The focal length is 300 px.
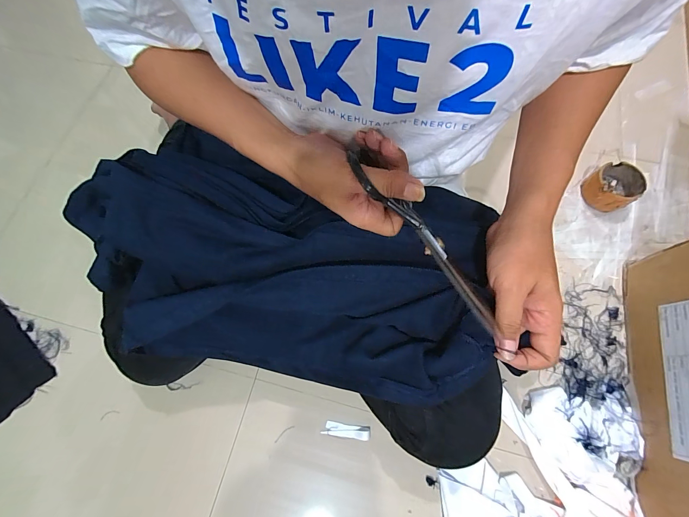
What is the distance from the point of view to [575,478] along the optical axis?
1.434 feet

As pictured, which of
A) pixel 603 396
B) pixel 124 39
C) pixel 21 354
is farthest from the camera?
pixel 21 354

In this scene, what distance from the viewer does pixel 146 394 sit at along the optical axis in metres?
0.500

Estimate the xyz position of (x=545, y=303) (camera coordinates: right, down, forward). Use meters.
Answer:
(0.182, 0.040, 0.275)

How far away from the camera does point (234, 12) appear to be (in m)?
0.228

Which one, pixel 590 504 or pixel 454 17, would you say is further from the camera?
pixel 590 504

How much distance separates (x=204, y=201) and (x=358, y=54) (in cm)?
22.3

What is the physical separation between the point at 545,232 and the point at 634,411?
0.412m

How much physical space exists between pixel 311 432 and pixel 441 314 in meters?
0.308

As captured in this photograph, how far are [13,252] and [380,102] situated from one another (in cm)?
77.7

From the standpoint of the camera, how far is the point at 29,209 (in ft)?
2.118

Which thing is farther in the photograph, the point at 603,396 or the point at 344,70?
the point at 603,396

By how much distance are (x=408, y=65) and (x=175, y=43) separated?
0.821ft

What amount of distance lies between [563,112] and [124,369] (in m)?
0.614

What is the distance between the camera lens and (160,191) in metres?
0.341

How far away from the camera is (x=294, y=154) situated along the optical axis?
0.284m

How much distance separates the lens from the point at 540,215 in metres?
0.282

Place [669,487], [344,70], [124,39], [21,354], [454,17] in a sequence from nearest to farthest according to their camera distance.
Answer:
1. [454,17]
2. [344,70]
3. [124,39]
4. [669,487]
5. [21,354]

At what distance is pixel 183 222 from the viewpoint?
1.115ft

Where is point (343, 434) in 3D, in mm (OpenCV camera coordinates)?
(-2, 278, 480)

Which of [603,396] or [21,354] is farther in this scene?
[21,354]

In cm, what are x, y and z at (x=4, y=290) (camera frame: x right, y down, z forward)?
(-62.8, 6.0, 56.2)

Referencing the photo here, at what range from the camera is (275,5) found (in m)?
0.206
